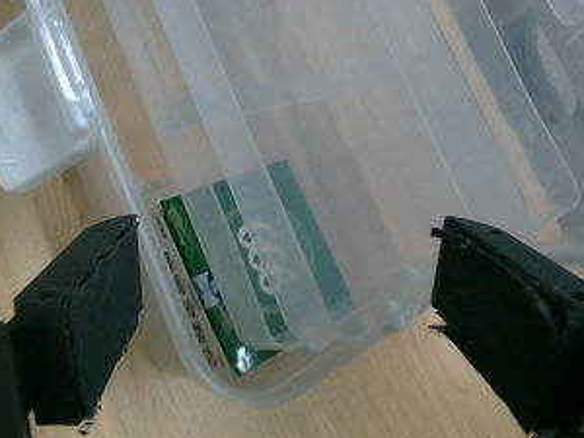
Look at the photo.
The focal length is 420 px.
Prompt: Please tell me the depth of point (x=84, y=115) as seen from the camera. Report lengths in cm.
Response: 15.6 cm

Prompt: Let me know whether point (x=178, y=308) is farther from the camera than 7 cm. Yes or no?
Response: Yes

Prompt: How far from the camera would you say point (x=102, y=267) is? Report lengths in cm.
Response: 7.5 cm

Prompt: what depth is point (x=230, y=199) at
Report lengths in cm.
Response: 19.9 cm

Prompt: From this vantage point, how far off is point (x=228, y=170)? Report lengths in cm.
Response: 20.4 cm

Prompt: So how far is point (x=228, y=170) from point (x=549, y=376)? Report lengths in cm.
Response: 15.8 cm

